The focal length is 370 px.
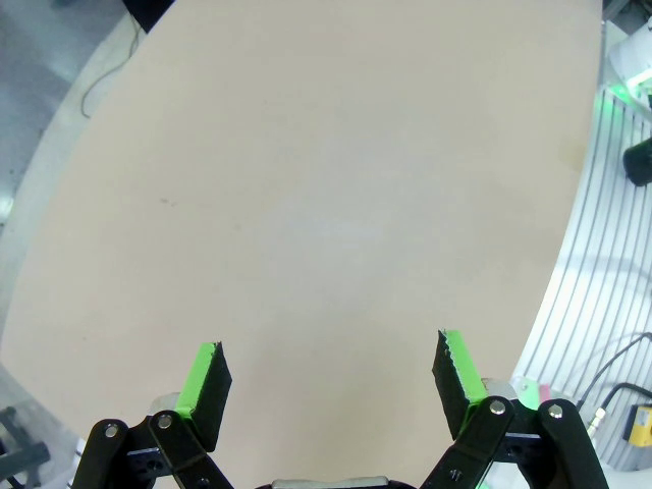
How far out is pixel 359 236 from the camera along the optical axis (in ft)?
1.266

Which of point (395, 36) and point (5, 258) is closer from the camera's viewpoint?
point (395, 36)

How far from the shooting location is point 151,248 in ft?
1.265

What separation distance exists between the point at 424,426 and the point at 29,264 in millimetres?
536

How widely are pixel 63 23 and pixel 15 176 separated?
3.169 feet

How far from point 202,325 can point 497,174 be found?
14.68 inches

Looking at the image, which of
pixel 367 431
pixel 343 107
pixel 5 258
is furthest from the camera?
pixel 5 258

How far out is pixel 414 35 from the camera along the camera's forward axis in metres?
0.415

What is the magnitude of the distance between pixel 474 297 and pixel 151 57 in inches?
19.97

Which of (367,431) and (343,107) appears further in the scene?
(343,107)

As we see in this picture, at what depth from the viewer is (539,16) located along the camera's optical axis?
0.422 m

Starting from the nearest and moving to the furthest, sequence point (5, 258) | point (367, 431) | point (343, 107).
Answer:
point (367, 431) < point (343, 107) < point (5, 258)

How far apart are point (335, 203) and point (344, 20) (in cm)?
25.1

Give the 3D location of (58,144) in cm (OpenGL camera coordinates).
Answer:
(-127.0, 50.3, -138.1)

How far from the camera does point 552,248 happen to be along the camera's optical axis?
38.2cm

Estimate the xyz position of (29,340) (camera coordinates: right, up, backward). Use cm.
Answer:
(-40.0, -12.2, -37.2)

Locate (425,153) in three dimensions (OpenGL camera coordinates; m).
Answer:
(0.112, 0.109, -0.396)

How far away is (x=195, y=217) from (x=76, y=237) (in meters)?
0.167

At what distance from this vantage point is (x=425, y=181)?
0.392 metres

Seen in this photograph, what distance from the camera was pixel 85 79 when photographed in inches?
55.89

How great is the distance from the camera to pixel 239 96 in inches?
15.97

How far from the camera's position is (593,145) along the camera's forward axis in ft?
1.794
